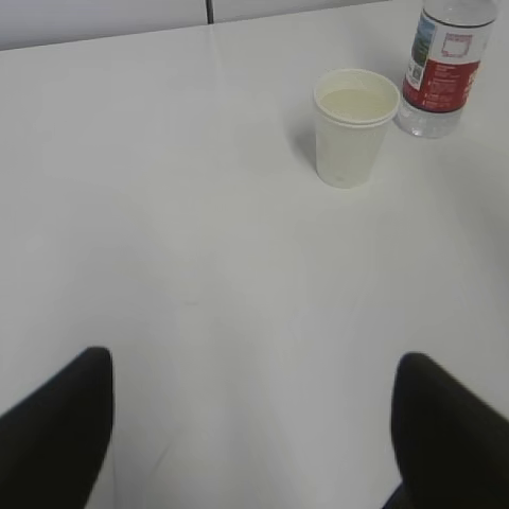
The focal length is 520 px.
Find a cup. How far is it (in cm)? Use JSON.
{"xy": [354, 126], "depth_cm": 41.6}
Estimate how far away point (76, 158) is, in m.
0.515
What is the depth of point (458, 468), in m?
0.089
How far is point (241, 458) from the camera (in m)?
0.328
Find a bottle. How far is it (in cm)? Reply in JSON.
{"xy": [444, 69], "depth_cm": 47.4}
